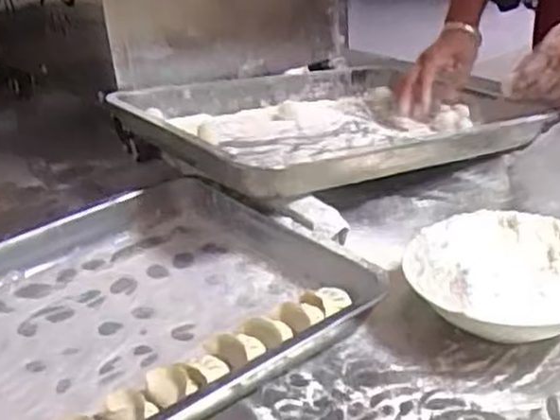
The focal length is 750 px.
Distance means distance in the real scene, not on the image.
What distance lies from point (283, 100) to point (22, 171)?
38.5cm

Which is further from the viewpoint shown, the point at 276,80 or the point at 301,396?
the point at 276,80

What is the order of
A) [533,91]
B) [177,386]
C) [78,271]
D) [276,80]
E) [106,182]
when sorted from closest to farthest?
1. [177,386]
2. [78,271]
3. [533,91]
4. [106,182]
5. [276,80]

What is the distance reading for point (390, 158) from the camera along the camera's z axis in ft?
2.63

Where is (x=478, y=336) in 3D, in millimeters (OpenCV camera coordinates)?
(161, 102, 608)

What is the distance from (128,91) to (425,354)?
551 millimetres

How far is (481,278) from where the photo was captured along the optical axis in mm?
591

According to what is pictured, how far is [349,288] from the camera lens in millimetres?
665

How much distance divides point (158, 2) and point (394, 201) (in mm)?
774

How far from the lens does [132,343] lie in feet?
2.17

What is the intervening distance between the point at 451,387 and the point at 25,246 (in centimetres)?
47.5

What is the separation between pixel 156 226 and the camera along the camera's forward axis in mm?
844

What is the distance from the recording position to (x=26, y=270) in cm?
76.5

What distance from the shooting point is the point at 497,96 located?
102.9cm

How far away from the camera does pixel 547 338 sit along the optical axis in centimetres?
58.4

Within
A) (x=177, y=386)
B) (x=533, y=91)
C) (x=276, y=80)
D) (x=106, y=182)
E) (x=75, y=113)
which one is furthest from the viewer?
(x=75, y=113)

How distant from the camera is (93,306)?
726mm

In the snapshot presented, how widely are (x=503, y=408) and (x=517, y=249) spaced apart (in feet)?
0.54

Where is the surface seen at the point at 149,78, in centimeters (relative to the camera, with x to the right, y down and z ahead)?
(-17.2, -17.4, 99.8)

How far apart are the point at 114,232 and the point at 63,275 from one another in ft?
0.27

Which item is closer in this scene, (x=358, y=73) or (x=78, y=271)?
(x=78, y=271)

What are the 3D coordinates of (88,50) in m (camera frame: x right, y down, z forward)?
(-0.309, -0.257, 1.213)

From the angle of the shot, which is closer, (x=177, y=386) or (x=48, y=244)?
(x=177, y=386)
